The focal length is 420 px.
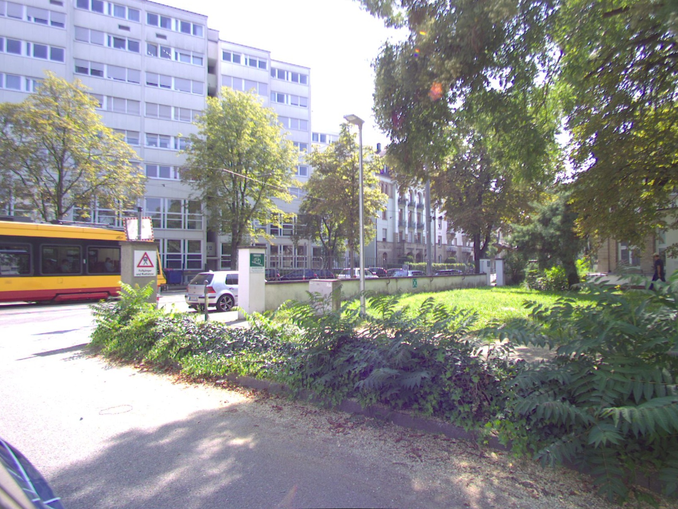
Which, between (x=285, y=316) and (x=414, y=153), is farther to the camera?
(x=285, y=316)

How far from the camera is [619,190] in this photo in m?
9.32

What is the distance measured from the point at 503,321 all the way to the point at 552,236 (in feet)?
40.5

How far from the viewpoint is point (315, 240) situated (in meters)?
48.0

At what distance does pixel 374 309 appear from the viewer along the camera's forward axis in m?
11.3

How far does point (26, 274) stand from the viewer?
1720 centimetres

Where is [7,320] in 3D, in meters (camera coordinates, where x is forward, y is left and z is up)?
(12.95, 9.87, -1.90)

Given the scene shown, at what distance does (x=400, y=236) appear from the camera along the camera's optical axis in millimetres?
69524

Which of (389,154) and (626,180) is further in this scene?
(626,180)

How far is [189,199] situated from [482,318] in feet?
120

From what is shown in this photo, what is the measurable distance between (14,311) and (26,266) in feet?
9.12

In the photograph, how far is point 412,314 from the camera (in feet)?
33.4

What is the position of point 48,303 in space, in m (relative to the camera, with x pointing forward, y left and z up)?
(18.72, 12.54, -2.06)

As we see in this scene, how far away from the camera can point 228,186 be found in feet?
123

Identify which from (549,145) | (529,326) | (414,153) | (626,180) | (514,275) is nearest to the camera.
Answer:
(549,145)

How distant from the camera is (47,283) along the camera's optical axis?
1776 cm

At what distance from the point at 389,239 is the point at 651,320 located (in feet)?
194

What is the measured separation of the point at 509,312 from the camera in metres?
9.91

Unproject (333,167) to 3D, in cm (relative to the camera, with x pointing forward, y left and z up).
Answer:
(2127, 23, 426)

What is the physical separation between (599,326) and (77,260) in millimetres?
19632

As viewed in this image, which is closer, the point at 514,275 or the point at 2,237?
the point at 2,237

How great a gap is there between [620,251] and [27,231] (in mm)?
28665

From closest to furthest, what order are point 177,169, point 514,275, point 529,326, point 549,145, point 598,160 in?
point 549,145 < point 529,326 < point 598,160 < point 514,275 < point 177,169
